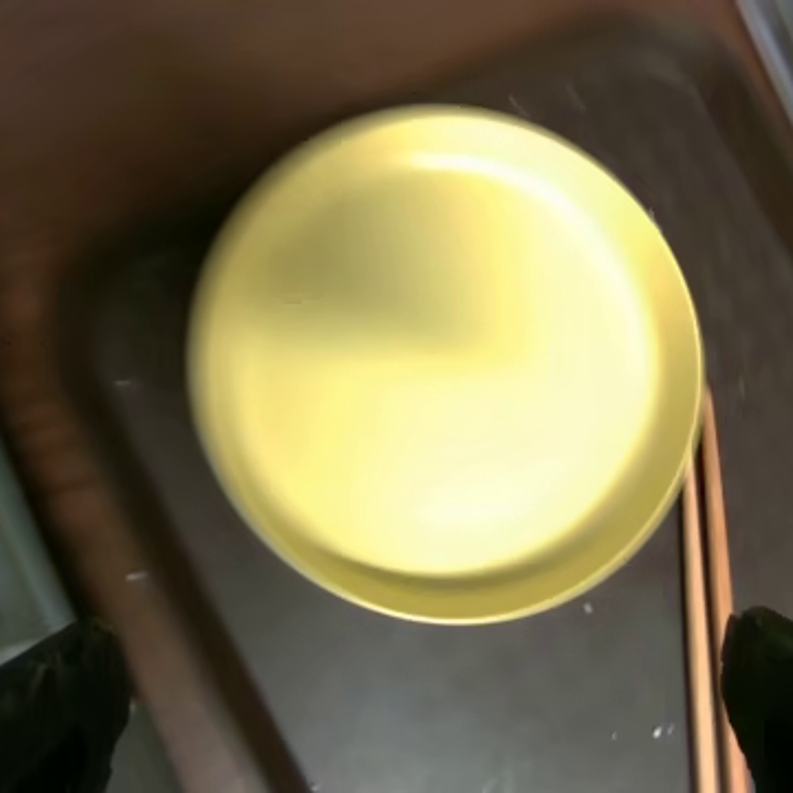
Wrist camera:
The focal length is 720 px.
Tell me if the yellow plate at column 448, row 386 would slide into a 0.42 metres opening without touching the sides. yes
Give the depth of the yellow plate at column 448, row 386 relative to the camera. 27 centimetres
